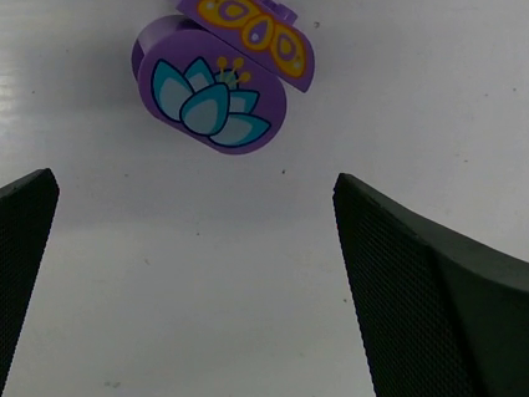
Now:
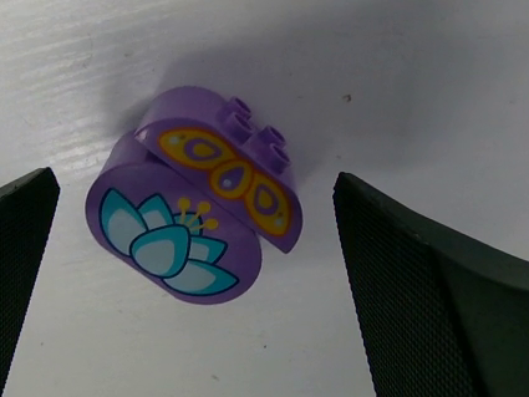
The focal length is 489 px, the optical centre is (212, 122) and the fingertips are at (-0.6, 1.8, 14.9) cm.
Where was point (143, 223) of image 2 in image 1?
[190, 87]
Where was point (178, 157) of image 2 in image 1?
[214, 20]
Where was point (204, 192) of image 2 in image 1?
[237, 48]
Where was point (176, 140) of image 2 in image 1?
[211, 4]
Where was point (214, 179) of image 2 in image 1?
[245, 35]
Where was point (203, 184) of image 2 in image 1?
[236, 41]
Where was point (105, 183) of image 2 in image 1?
[154, 56]
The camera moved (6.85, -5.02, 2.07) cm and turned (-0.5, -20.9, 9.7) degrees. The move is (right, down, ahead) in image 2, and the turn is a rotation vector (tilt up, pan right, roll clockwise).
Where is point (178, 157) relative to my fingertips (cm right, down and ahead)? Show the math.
Same point in image 1: (214, 20)
Lens distortion: small
With the camera's turn undone = (214, 20) rotated by (0.5, 20.9, -9.7) degrees = (381, -6)
Disparity in x = 381 - 178 = 203 px
Pixels from centre = 381 - 212 = 169 px
Depth = (focal length * move right - pixels from centre * move ahead) / disparity = (489 * 6.85 - 169 * 2.07) / 203 = (3349.65 - 349.83) / 203 = 2999.82 / 203 = 14.8 cm
Right of the camera = (x - centre x) * depth / focal length = (178 - 212) * 14.8 / 489 = -1.0 cm
Down from the camera = (y - centre y) * depth / focal length = (157 - 122) * 14.8 / 489 = 1.1 cm
Offset = (right, down, depth) - fingertips = (-1.0, 1.1, 14.8) - (-0.6, 1.8, 14.9) = (-0.4, -0.7, -0.1) cm
Between the fingers? yes
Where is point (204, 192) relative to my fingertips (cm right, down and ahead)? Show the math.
Same point in image 1: (237, 48)
Lens distortion: small
With the camera's turn undone = (237, 48) rotated by (0.5, 20.9, -9.7) degrees = (412, 18)
Disparity in x = 412 - 204 = 208 px
Pixels from centre = 412 - 212 = 200 px
Depth = (focal length * move right - pixels from centre * move ahead) / disparity = (489 * 6.85 - 200 * 2.07) / 208 = (3349.65 - 414) / 208 = 2935.65 / 208 = 14.1 cm
Right of the camera = (x - centre x) * depth / focal length = (204 - 212) * 14.1 / 489 = -0.2 cm
Down from the camera = (y - centre y) * depth / focal length = (192 - 122) * 14.1 / 489 = 2.0 cm
Offset = (right, down, depth) - fingertips = (-0.2, 2.0, 14.1) - (-0.6, 1.8, 14.9) = (0.4, 0.2, -0.8) cm
Between the fingers? yes
